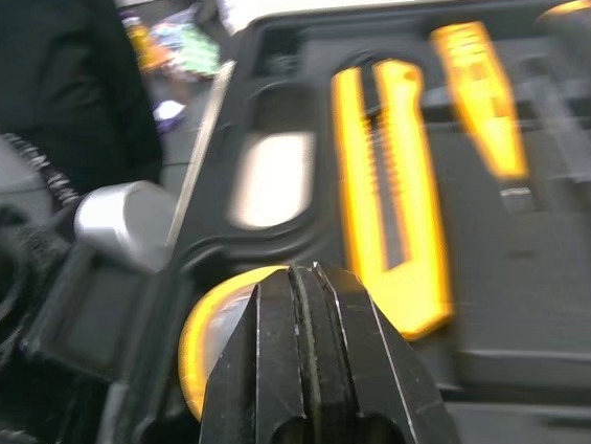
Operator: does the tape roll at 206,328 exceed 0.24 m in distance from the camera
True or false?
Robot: false
